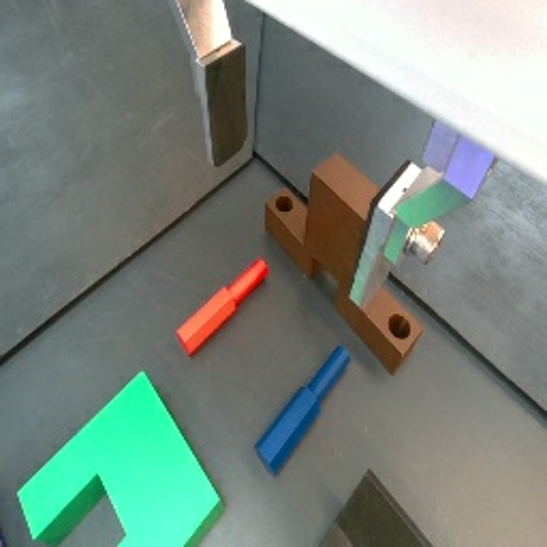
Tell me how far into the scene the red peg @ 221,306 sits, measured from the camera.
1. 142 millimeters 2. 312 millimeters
2
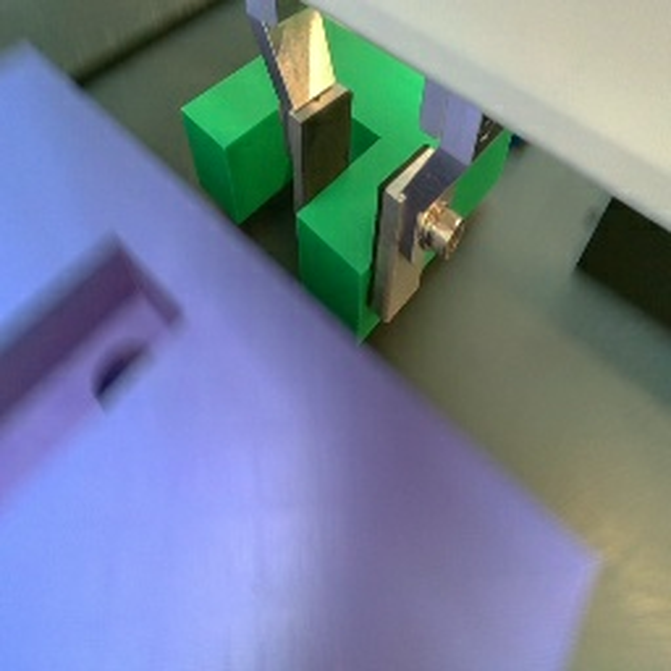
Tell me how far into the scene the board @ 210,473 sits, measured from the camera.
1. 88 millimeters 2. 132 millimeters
1
